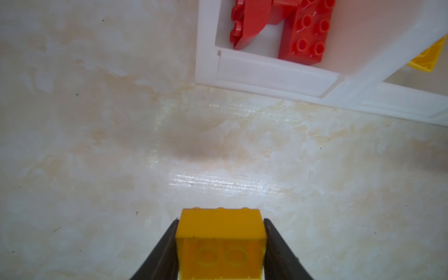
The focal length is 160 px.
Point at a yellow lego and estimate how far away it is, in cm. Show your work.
Pixel: (220, 236)
Edge pixels: (176, 244), (266, 242)
Size in pixels = √((266 - 176)² + (244 - 242)²) = 90 px
True size ≈ 4.1 cm
Depth = focal length · true size / size in pixels = 160 · 4.1 / 90 = 7.3 cm
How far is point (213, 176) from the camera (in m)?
0.17
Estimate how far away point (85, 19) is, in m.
0.12
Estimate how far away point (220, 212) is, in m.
0.08
